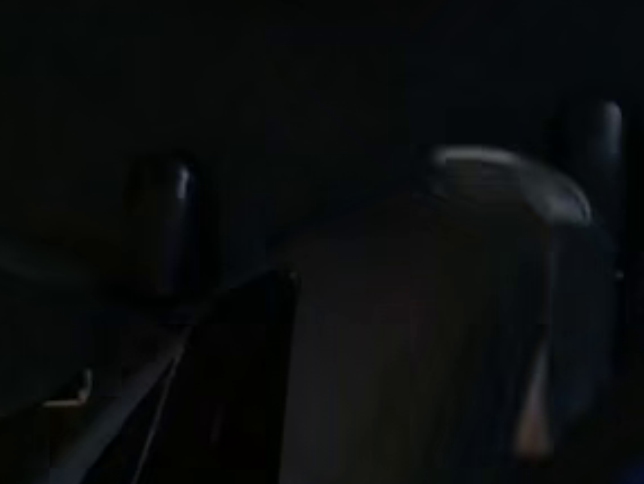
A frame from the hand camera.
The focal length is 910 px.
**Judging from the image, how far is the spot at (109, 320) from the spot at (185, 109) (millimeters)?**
around 218 millimeters

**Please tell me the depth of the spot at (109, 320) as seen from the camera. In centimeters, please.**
around 51.4 centimeters

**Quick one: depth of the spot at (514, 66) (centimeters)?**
around 60.1 centimeters

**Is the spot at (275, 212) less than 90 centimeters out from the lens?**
yes

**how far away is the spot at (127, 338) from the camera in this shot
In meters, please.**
around 0.534 meters

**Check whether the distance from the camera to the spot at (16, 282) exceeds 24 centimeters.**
yes

